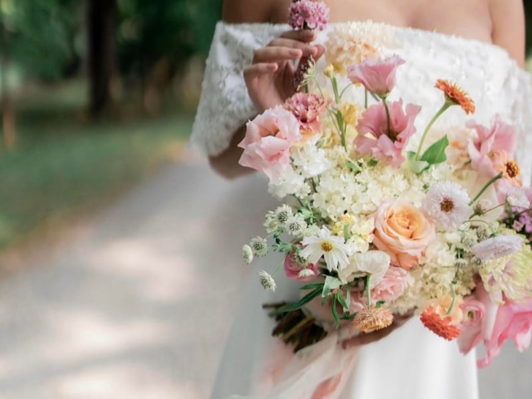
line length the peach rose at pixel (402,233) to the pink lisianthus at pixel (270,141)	0.18 meters
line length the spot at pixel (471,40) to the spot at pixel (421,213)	0.41 meters
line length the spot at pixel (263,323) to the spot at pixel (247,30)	0.42 meters
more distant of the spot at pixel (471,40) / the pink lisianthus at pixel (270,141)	the spot at pixel (471,40)
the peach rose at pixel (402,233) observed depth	1.07 meters
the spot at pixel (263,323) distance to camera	1.41 meters
